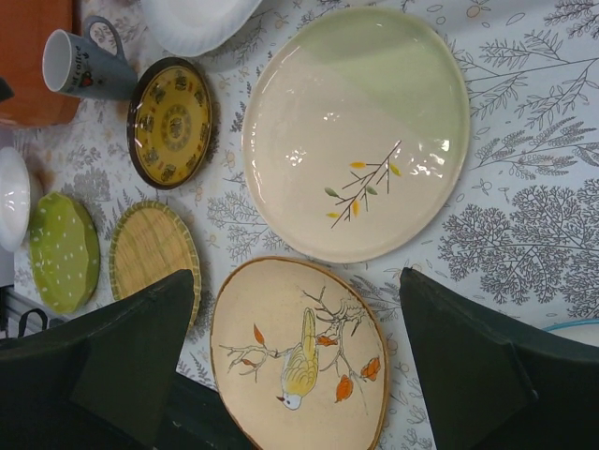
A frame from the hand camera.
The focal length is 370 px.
- Range to pixel (459, 395) in centimetres?
- I'd say 9.4 cm.
- in the picture how much farther away pixel (98, 263) is than pixel (204, 64)
Measure in centimetres.
- Estimated 13.5 cm.
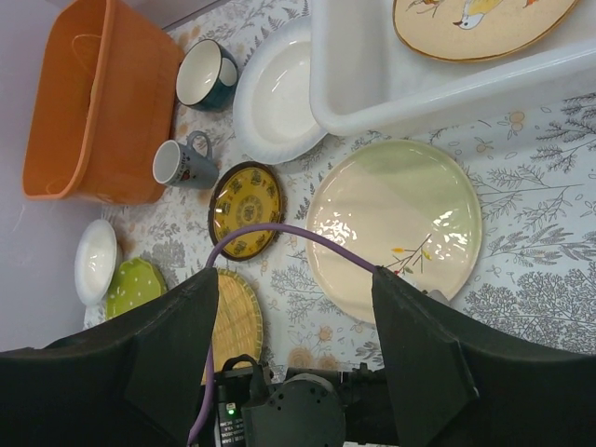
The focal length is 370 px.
- Range to pixel (296, 329) in centimetres?
- I'd say 48.1 cm.
- in the picture how much farther away pixel (484, 206) is than pixel (408, 424)
Measure in centimetres.
- Estimated 26.6 cm.
